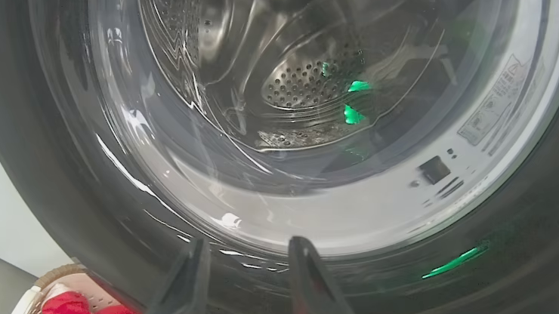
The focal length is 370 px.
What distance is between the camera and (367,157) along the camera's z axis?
369mm

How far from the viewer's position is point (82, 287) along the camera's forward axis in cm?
38.9

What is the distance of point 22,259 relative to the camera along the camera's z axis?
42.7cm

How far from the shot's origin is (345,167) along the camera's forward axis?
37.4 centimetres

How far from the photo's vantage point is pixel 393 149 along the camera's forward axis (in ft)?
1.19
